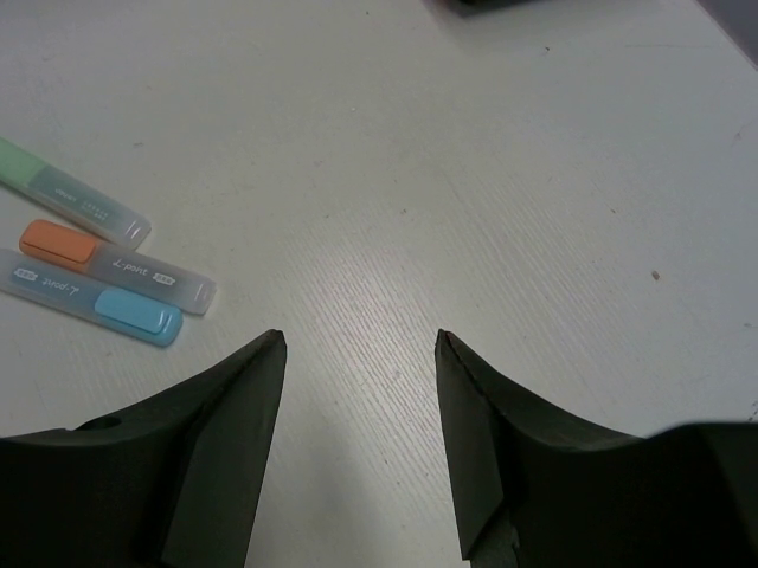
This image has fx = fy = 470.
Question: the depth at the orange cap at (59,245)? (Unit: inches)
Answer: 10.7 in

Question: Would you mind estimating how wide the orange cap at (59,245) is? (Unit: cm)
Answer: 2.2 cm

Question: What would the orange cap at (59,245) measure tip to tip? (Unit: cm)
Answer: 4.2 cm

